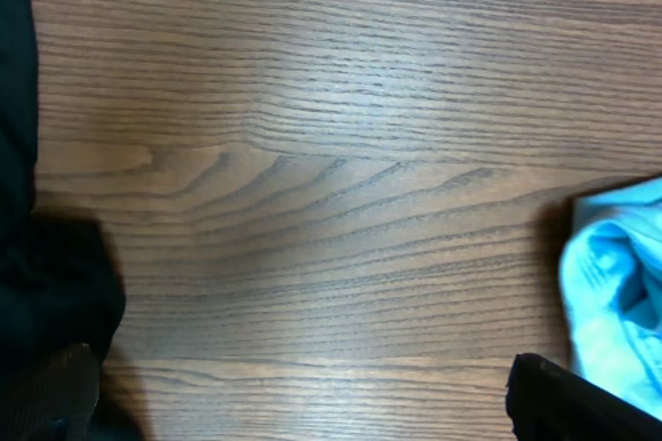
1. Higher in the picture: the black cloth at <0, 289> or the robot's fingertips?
the black cloth at <0, 289>
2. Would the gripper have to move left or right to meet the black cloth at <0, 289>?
left
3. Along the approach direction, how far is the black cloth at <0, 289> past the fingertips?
approximately 0.095 meters
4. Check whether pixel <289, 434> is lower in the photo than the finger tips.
yes
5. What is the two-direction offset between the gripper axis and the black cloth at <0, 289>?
0.143 meters to the left; 0.048 meters down
